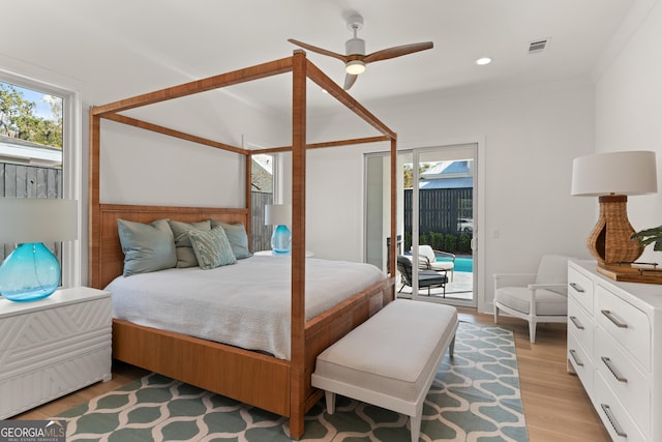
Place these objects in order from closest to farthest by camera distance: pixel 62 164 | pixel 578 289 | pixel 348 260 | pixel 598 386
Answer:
pixel 598 386 < pixel 578 289 < pixel 62 164 < pixel 348 260

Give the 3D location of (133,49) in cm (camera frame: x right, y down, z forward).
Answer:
(-185, -161, 316)

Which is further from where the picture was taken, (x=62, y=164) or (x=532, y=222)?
(x=532, y=222)

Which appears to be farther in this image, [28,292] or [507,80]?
[507,80]

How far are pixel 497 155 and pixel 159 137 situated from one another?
3926 millimetres

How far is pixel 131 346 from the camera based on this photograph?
7.90ft

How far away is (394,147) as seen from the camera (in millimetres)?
3461

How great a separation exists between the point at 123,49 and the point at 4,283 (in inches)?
87.2

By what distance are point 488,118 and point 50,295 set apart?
4742 mm

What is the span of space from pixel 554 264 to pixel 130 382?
4.16m

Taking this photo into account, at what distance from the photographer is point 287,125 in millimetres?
5559

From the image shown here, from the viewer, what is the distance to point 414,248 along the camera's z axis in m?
4.87

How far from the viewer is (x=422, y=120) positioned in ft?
15.4

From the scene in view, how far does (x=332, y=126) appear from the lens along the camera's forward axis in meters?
5.36

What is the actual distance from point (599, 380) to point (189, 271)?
9.52 ft

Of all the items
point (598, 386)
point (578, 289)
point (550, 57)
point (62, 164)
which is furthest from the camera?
point (550, 57)

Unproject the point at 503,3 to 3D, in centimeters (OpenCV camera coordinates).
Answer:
(128, -162, 251)

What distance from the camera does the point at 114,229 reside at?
293cm

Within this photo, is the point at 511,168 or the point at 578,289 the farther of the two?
the point at 511,168

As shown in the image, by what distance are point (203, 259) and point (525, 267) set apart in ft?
12.1

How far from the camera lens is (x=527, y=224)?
412 centimetres

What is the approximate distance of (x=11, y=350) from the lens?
6.28ft

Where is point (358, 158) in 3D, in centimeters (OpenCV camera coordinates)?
(42, -96, 521)
